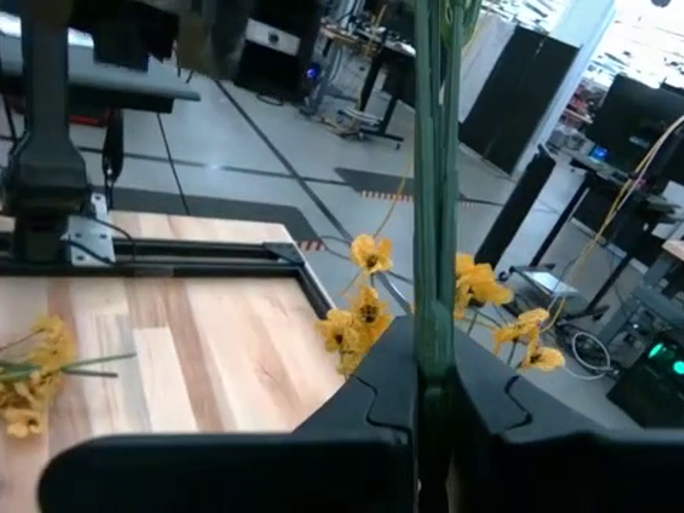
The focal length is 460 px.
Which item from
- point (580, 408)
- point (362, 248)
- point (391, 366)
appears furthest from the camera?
point (580, 408)

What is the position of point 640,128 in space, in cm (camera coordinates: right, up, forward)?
(195.6, 83.6, 287.8)

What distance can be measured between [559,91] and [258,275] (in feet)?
18.411

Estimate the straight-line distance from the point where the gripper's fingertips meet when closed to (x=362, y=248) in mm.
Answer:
156

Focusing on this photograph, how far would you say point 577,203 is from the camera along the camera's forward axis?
3255 mm

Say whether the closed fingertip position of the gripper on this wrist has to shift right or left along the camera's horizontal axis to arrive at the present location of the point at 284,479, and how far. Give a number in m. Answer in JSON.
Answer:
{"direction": "left", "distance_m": 0.023}

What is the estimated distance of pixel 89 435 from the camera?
466 millimetres

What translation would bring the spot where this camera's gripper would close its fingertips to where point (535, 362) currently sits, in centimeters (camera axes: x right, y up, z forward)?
(8.2, -3.5, 12.4)

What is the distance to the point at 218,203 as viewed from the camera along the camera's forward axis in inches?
118.71

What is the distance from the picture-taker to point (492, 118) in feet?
19.156

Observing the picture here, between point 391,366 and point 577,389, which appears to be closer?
point 391,366

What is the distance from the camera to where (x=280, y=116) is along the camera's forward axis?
524.1 cm

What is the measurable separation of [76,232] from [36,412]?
30.6cm

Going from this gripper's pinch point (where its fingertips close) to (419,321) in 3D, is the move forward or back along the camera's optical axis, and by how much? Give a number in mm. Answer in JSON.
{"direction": "back", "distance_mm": 24}

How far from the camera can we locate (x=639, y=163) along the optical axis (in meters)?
2.858

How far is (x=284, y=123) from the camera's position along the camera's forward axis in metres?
5.056

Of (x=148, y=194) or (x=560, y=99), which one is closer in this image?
(x=148, y=194)

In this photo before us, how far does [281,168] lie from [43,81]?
3.434 metres

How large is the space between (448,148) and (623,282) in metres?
3.849

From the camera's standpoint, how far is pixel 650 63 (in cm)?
477.3

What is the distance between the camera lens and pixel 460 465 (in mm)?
72

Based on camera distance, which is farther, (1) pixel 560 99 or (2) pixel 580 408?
(1) pixel 560 99

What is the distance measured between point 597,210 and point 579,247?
0.512 metres

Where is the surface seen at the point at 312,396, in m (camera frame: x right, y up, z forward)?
(-0.037, -0.184, 0.609)

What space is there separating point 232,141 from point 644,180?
124.84 inches

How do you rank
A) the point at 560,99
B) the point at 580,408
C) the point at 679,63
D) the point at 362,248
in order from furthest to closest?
1. the point at 560,99
2. the point at 679,63
3. the point at 580,408
4. the point at 362,248

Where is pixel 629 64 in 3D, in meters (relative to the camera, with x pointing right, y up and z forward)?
(3.208, 2.142, 4.916)
